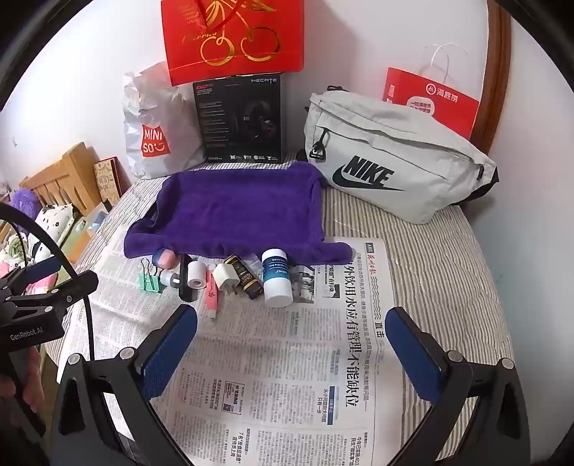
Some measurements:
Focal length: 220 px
**Is the spot at pixel 393,107 in front of the spot at pixel 213,128, as seen from the camera? Reply YES or NO.**
YES.

**Determine whether the spot at pixel 458,266 or the spot at pixel 416,220 is closer to the camera. Tell me briefly.**
The spot at pixel 458,266 is nearer.

**Work out whether the spot at pixel 480,244 or the spot at pixel 220,351 is the more distant one. Tell me briefly.**
The spot at pixel 480,244 lies farther out.

**i need the depth for the spot at pixel 291,365
Tell me briefly.**
Roughly 23.0 centimetres from the viewpoint.

**The spot at pixel 213,128 to the spot at pixel 393,107, how far? Tell me briefly.**
Around 41.6 centimetres, point to point.

